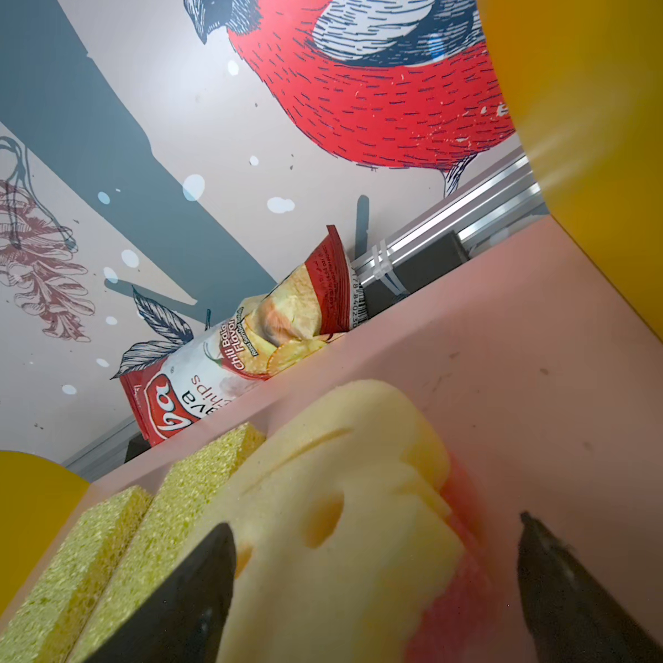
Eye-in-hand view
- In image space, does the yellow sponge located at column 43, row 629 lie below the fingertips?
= yes
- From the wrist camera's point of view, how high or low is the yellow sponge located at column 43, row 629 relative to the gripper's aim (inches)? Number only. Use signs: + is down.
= 6.0
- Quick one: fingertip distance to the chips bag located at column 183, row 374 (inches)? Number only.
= 10.5
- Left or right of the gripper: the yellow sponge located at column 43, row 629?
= left
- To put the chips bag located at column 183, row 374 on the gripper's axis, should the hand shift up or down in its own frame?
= down
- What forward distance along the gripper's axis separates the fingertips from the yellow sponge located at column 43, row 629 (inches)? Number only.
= 2.2
